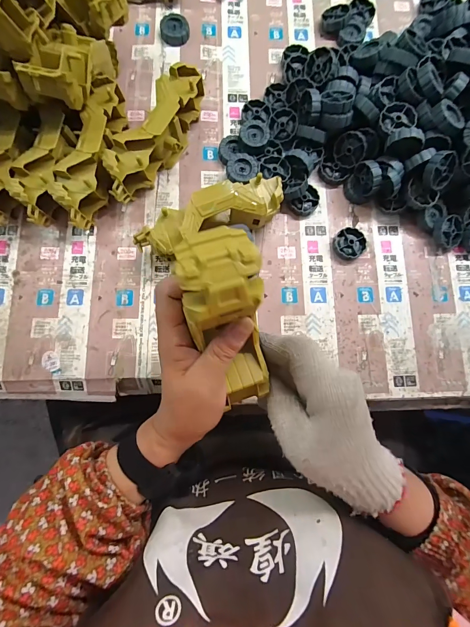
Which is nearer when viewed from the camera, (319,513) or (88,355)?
(319,513)

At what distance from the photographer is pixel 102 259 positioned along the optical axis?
377 millimetres

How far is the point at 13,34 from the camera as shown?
10.91 inches

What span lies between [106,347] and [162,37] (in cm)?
42.5

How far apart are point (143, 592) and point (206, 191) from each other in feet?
1.130

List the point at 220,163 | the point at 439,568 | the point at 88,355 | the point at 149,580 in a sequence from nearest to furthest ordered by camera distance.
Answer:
1. the point at 149,580
2. the point at 439,568
3. the point at 88,355
4. the point at 220,163

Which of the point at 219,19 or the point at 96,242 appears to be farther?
the point at 219,19

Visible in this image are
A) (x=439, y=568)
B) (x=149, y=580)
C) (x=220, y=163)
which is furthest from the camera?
(x=220, y=163)

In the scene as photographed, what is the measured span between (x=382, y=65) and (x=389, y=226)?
19.3cm

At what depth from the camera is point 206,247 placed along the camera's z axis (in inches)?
7.55

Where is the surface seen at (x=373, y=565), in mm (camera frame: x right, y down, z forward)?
(98, 178, 218)

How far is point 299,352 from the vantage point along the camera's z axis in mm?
254

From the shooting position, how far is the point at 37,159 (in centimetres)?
34.2

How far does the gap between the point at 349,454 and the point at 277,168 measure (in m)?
0.322

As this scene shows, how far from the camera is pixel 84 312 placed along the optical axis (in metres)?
0.369

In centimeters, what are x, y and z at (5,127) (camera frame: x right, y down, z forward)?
(-26.0, -21.1, 34.9)

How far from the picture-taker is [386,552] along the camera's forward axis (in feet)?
0.750

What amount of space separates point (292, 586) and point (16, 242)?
0.452 metres

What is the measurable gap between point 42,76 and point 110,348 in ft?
0.909

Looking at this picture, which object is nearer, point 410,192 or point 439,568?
point 439,568

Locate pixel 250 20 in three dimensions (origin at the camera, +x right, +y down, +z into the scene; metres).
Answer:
(0.022, -0.420, 0.441)

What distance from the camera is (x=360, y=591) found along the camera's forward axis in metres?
0.203

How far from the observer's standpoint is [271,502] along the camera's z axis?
0.283m
